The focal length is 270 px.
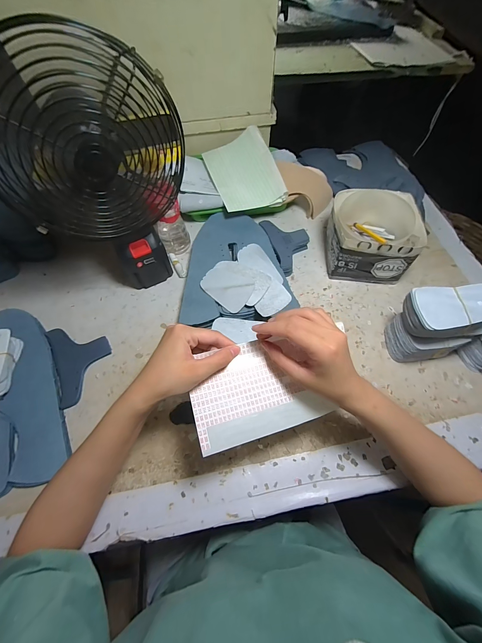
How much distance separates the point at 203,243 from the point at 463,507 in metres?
0.53

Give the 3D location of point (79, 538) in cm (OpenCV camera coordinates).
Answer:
(-18.4, 24.6, 30.3)

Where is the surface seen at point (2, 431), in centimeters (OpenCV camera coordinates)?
(-34.0, 15.7, 38.0)

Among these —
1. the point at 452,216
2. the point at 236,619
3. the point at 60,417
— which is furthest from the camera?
the point at 452,216

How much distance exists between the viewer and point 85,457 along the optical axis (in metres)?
0.27

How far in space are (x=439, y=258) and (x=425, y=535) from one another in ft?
1.53

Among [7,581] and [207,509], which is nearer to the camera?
[7,581]

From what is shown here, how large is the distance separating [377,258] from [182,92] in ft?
1.58

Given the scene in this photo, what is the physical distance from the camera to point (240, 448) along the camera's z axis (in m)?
0.38

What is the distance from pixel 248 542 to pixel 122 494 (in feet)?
0.57

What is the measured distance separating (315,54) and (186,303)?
0.74 metres

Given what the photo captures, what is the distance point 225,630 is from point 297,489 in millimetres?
173

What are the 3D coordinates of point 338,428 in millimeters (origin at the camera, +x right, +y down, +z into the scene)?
(142, 156, 389)

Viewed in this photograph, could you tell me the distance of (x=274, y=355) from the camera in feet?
0.96

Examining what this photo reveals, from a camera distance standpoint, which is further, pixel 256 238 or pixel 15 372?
pixel 256 238

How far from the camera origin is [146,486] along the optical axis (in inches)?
14.12

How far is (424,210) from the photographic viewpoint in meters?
0.58

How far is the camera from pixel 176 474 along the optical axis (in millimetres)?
365

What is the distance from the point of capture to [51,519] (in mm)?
265

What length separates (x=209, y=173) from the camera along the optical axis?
0.58 metres

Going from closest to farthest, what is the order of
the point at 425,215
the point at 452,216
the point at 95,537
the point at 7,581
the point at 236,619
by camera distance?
the point at 236,619 → the point at 7,581 → the point at 95,537 → the point at 425,215 → the point at 452,216

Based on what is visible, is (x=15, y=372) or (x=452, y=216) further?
(x=452, y=216)

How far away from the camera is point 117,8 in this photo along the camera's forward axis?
0.42 metres
